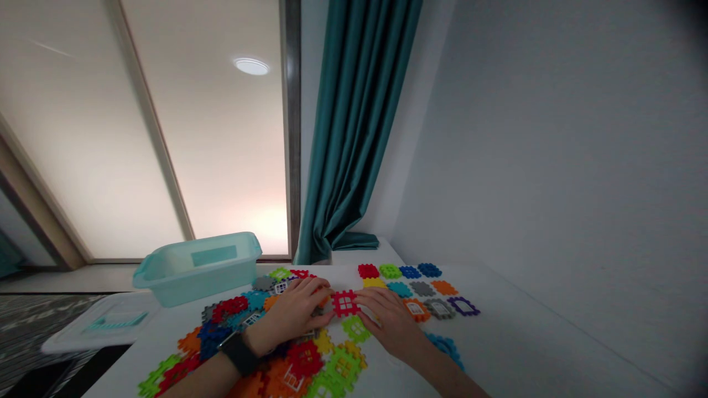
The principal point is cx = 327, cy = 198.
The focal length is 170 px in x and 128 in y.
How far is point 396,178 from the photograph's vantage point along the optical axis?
1107 mm

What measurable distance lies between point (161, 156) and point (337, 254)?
1289 mm

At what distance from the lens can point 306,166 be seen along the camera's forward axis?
3.359 feet

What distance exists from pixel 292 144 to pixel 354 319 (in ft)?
3.21

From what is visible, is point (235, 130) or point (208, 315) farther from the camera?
point (235, 130)

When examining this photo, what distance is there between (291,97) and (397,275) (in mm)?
1094

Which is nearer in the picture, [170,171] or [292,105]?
[292,105]

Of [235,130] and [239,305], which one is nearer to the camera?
[239,305]

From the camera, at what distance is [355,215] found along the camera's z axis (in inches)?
39.59

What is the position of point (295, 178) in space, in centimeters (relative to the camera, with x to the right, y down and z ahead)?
(-19.2, -16.0, 105.2)

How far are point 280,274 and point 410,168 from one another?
1013 mm

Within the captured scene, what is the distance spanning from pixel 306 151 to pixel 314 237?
710mm

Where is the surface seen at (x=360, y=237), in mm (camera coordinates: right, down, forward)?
(237, 369, 1225)

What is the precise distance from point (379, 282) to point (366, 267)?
7.4cm

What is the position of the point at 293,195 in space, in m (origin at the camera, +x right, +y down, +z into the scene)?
(-0.217, -0.022, 1.113)

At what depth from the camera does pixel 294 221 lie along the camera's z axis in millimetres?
1194

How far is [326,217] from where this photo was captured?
103.4cm

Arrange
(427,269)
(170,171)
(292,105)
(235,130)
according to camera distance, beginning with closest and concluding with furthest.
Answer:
(427,269) → (292,105) → (170,171) → (235,130)

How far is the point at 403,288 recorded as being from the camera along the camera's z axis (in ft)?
1.55

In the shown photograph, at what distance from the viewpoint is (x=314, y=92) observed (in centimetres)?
86.3

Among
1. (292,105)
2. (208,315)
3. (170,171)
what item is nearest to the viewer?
(208,315)

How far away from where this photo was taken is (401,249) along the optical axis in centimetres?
125.6

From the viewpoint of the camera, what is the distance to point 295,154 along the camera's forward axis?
3.196 feet
